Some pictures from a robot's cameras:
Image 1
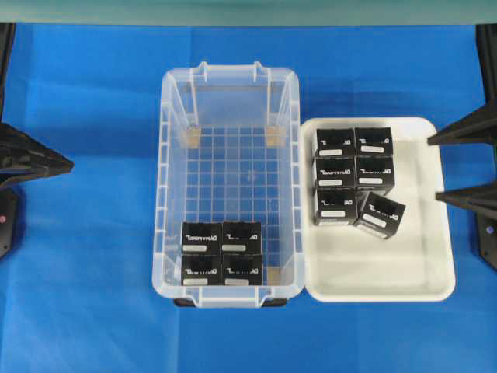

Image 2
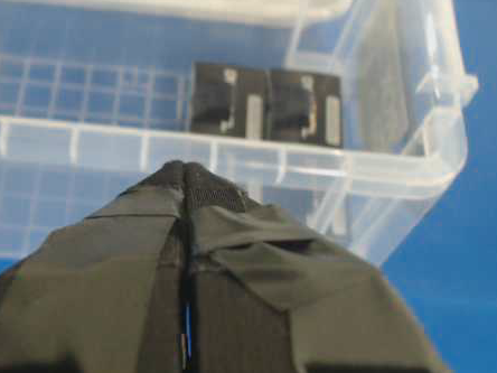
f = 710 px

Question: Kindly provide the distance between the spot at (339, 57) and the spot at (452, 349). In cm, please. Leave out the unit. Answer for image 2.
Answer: 21.0

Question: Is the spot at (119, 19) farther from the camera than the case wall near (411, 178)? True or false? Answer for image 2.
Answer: true

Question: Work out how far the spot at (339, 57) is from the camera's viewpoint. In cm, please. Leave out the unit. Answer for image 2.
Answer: 51.3

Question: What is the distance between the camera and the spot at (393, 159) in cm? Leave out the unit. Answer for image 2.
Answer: 32.8

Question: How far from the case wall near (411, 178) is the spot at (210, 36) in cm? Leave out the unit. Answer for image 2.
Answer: 26.0

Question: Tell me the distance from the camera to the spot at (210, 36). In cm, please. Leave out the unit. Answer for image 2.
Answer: 53.9

